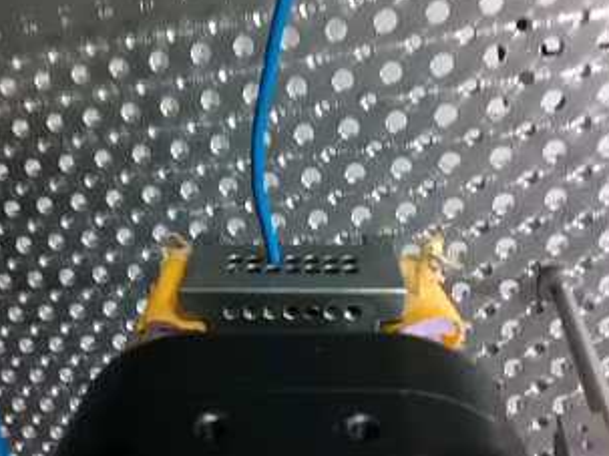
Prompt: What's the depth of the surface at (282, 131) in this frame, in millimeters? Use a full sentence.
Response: The photo places the surface at (282, 131) at a depth of 267 mm.

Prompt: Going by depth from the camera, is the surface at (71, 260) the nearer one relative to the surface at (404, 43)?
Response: No.

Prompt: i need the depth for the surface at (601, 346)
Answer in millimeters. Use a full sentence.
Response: The distance between the camera and the surface at (601, 346) comes out to 268 mm.

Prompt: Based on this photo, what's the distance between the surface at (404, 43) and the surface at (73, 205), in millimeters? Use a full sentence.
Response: distance from the surface at (404, 43) to the surface at (73, 205) is roughly 179 mm

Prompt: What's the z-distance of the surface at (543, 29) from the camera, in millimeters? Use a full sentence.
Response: In camera coordinates, the surface at (543, 29) has a depth of 232 mm.

